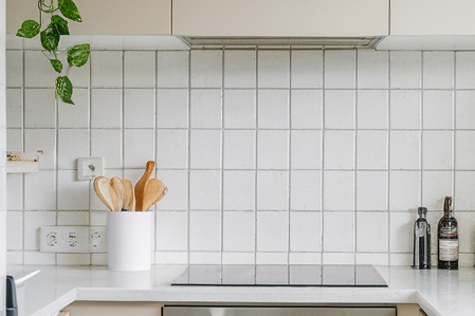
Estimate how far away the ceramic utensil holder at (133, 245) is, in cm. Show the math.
Opposite edges: (130, 211), (131, 271)
Real size: about 16.3 cm
Size in pixels = sqrt((131 - 130)^2 + (271 - 211)^2) = 60 px
Focal length: about 930 px
Depth = focal length * real size / size in pixels = 930 * 16.3 / 60 = 252.7 cm
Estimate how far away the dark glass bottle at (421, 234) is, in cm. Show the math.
Opposite edges: (422, 206), (421, 269)
Real size: about 18.8 cm
Size in pixels = sqrt((422 - 421)^2 + (269 - 206)^2) = 63 px
Depth = focal length * real size / size in pixels = 930 * 18.8 / 63 = 277.5 cm
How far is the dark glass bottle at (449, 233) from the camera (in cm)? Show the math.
Opposite edges: (448, 196), (448, 269)
Real size: about 21.5 cm
Size in pixels = 269 - 196 = 73 px
Depth = focal length * real size / size in pixels = 930 * 21.5 / 73 = 273.9 cm
